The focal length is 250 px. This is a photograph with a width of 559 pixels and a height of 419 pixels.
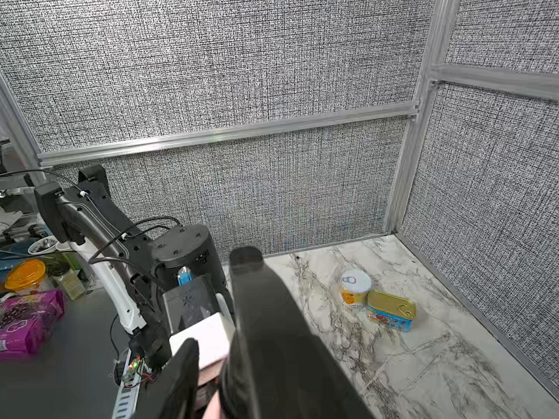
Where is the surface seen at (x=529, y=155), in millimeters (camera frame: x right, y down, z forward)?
(477, -96, 546)

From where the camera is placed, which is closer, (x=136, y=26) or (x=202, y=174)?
(x=136, y=26)

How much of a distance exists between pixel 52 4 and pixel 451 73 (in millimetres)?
871

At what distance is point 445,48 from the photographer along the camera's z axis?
2.196 ft

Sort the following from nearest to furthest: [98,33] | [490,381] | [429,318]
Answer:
[98,33] < [490,381] < [429,318]

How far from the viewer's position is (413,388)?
536 millimetres

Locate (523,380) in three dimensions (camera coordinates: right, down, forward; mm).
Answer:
(468, 311, 550)

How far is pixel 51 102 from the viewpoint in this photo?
53.0 centimetres

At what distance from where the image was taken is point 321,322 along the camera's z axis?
2.135ft

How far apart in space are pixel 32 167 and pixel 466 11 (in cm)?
106.4

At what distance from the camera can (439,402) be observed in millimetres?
517

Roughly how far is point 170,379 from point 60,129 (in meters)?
0.74

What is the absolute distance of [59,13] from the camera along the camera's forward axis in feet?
1.53

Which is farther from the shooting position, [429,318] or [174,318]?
[429,318]

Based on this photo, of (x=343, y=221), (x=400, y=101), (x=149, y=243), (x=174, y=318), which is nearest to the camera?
(x=174, y=318)

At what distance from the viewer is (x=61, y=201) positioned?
1.109 ft

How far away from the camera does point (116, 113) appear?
0.58 m

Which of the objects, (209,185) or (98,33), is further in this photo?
(209,185)

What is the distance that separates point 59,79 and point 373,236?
0.99 metres

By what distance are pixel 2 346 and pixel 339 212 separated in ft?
3.14

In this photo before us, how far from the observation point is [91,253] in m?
0.39

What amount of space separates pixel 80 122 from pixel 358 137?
73.2 cm

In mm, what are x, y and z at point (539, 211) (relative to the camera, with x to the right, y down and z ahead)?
(493, 4, 545)
